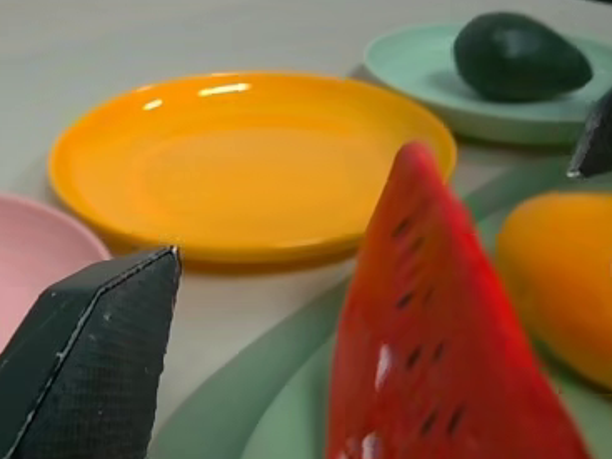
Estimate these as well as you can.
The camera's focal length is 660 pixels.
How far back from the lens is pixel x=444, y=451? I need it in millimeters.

112

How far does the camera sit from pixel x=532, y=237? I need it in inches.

8.1

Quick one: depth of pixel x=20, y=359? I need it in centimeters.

6.8

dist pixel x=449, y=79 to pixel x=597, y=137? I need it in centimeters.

22.6

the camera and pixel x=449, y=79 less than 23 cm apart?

Nope

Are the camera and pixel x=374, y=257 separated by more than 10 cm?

Yep

